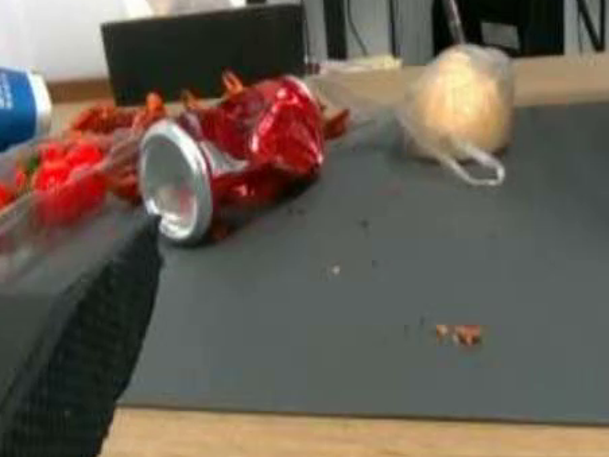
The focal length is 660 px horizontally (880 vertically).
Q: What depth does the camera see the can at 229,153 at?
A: Somewhere near 40.1 centimetres.
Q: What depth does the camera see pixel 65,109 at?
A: Somewhere near 88.1 centimetres.
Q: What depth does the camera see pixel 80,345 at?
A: Somewhere near 9.5 centimetres.
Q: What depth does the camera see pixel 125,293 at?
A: Somewhere near 10.8 centimetres.
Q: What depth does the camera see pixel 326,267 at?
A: Somewhere near 33.8 centimetres.
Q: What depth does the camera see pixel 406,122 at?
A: Somewhere near 46.9 centimetres.
